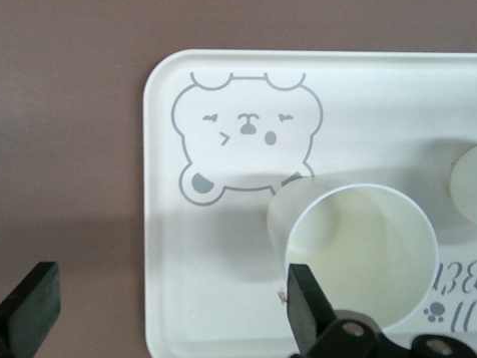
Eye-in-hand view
Is the cup located at x=367, y=241 less than 20 cm from where the fingers end? Answer yes or no. Answer: Yes
Work out how much the end effector should move sideways and vertically to point at the tray located at x=240, y=123. Answer: 3.9 cm right, 6.3 cm up
Robot self-check: advance 4.8 cm in gripper direction; still short of the tray located at x=240, y=123? Answer yes or no. Answer: Yes
